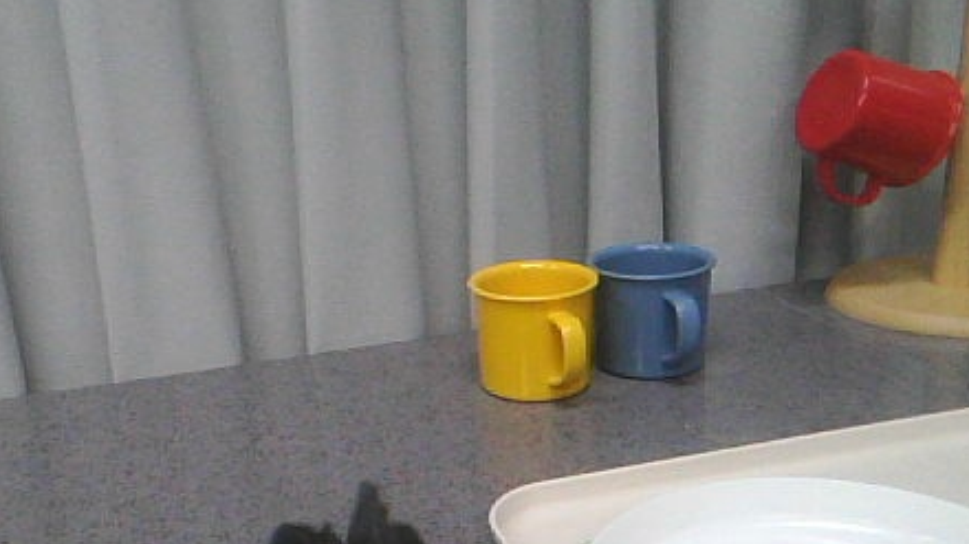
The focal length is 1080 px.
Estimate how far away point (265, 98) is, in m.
0.717
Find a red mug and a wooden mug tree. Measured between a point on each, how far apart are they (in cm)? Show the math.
Red mug: pixel (879, 117), depth ≈ 67.3 cm
Wooden mug tree: pixel (952, 294), depth ≈ 73.7 cm
Gap across the image ≈ 13.2 cm
Depth gap = 73.7 − 67.3 = 6.4 cm
Distance = √(gap across the image² + depth gap²) = √(13.2² + 6.4²) = 14.7 cm
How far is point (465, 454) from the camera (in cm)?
59.5
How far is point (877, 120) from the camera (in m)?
0.673
